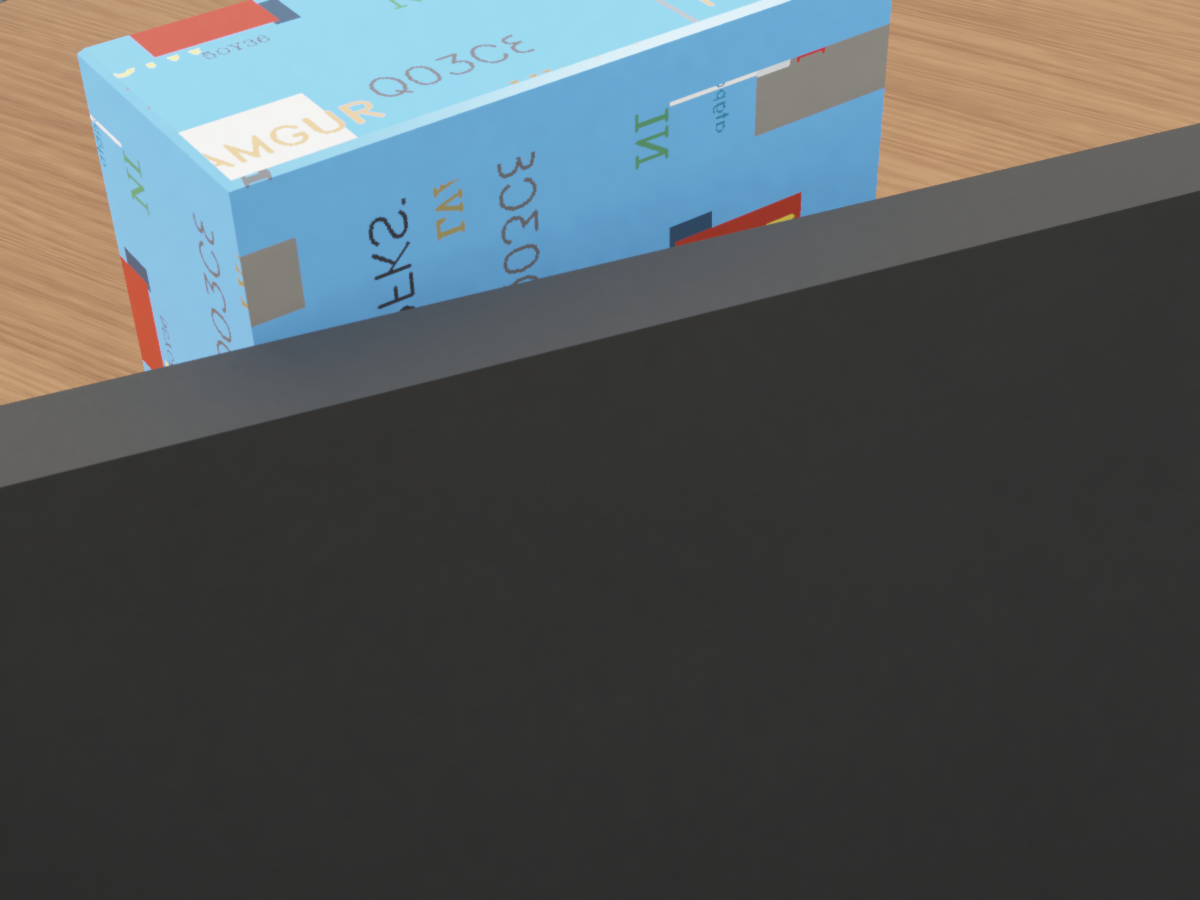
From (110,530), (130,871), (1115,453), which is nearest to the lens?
(110,530)

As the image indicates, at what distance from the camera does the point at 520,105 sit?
0.209m

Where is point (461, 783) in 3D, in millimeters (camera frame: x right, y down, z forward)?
(-17, 41, 230)

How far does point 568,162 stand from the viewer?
0.217 metres

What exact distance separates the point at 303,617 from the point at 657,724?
0.055 meters

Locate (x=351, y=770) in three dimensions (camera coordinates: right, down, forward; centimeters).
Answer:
(-3.0, 3.8, 22.1)

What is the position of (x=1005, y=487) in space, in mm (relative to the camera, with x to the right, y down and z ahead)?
(52, 5, 237)

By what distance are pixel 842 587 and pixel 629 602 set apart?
30mm

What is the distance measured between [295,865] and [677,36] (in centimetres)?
11.0

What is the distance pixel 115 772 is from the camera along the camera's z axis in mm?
207

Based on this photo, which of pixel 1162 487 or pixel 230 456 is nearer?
pixel 230 456

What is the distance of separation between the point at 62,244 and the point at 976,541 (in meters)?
0.369

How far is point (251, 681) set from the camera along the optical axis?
20.7cm

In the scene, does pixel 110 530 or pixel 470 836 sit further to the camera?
pixel 470 836

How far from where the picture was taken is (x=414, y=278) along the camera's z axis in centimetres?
21.2

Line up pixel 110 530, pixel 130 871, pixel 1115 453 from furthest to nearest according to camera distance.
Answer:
pixel 1115 453 → pixel 130 871 → pixel 110 530

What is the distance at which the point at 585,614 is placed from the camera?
0.221 meters

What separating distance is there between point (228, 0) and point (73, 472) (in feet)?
1.700

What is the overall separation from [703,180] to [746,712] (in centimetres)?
6.9

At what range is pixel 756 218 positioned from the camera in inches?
9.50

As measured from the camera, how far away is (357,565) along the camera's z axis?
0.666 feet

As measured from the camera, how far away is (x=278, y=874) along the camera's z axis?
0.227 m
